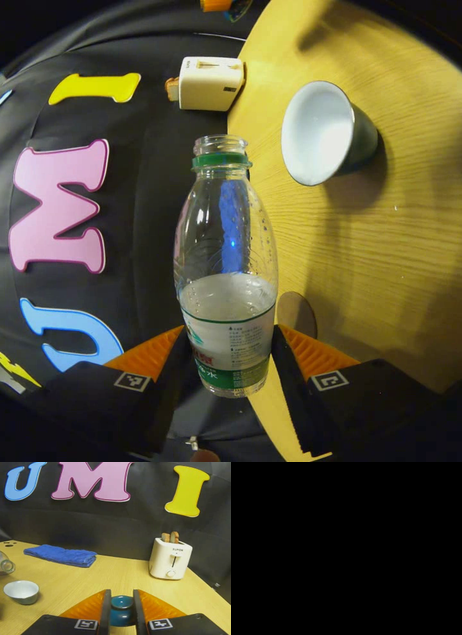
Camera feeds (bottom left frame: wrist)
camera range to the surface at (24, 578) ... 28 cm.
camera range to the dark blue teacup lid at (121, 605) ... 12 cm.
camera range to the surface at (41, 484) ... 46 cm.
